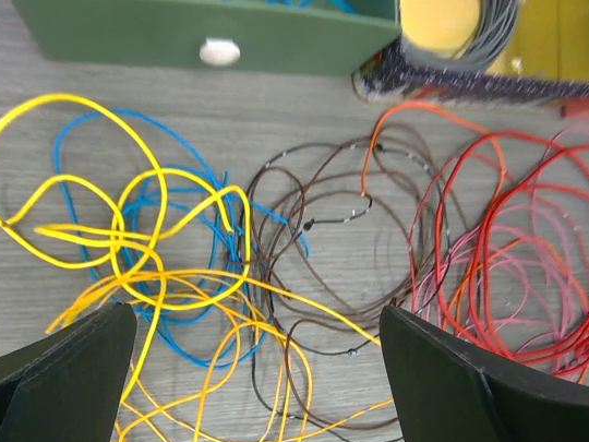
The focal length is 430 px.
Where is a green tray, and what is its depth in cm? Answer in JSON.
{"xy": [316, 38], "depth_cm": 22.5}
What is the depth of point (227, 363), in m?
0.265
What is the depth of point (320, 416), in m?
0.282
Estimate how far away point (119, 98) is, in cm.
24.4
